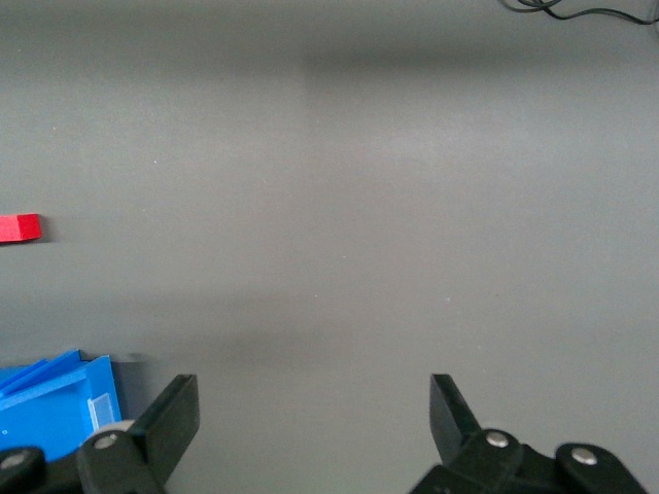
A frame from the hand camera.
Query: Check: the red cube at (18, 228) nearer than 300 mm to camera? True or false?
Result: False
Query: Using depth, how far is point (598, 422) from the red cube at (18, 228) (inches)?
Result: 34.8
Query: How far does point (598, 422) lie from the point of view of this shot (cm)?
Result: 59.5
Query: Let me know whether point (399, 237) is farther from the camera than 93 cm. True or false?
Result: False
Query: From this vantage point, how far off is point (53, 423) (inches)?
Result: 24.0
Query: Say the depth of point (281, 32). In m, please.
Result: 0.522
